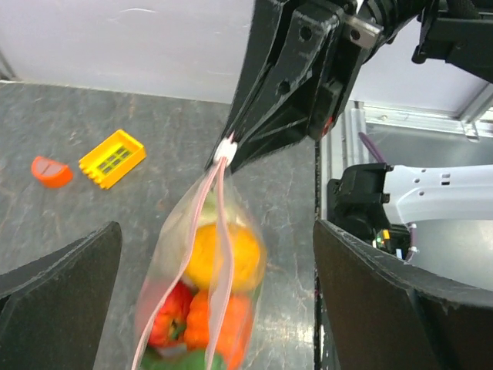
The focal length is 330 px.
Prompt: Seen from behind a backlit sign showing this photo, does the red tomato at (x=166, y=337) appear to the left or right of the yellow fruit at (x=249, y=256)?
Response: right

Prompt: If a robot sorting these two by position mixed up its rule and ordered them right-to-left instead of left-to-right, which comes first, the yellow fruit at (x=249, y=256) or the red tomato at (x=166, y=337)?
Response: the yellow fruit

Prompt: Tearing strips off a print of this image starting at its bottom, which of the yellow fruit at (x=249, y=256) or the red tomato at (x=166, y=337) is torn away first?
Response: the red tomato

